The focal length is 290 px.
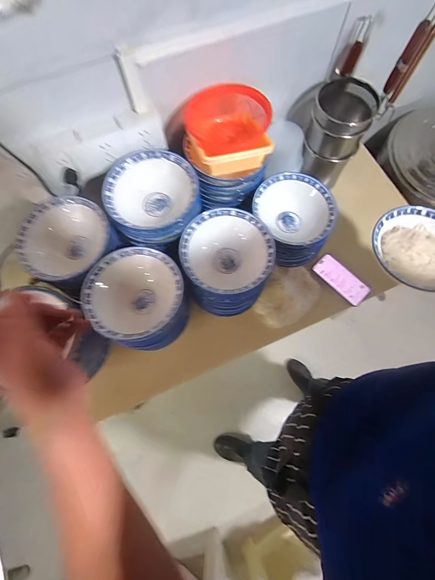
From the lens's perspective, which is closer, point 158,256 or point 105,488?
point 105,488

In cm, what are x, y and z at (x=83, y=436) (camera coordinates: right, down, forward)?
(-12.9, 14.2, 27.9)

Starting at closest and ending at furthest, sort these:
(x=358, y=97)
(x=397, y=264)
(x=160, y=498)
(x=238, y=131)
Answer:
(x=397, y=264)
(x=238, y=131)
(x=358, y=97)
(x=160, y=498)

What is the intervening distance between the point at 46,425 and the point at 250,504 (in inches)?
54.77

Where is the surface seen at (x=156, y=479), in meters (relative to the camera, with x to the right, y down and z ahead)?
(-0.278, 0.866, 1.324)

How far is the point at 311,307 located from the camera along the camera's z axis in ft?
2.561

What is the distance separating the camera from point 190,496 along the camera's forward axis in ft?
4.313

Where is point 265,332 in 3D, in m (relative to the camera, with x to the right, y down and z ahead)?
(0.130, 0.115, 0.788)

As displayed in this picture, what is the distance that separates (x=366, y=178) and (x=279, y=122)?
41.4cm

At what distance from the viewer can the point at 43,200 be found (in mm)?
627

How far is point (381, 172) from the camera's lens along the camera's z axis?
3.328 ft

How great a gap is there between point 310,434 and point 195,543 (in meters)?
1.100

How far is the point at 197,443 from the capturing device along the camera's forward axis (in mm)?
1420

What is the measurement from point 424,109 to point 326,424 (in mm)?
1264

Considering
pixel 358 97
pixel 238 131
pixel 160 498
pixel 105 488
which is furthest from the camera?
pixel 160 498

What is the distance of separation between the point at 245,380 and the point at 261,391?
9.8 centimetres

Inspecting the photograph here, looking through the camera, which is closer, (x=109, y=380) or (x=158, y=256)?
(x=158, y=256)

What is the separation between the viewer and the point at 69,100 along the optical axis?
1.848 ft

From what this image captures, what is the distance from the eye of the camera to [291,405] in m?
1.450

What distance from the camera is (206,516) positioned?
1280 millimetres

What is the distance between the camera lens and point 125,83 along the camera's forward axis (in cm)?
56.1

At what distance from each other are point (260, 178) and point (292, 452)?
604mm

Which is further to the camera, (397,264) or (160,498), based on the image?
(160,498)
